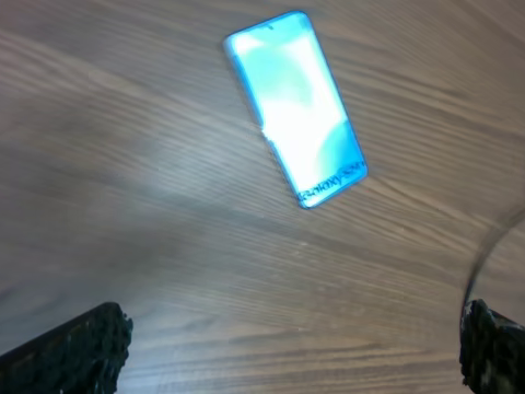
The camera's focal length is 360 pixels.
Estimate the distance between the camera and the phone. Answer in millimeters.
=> 293 millimeters
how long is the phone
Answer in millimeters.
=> 156 millimeters
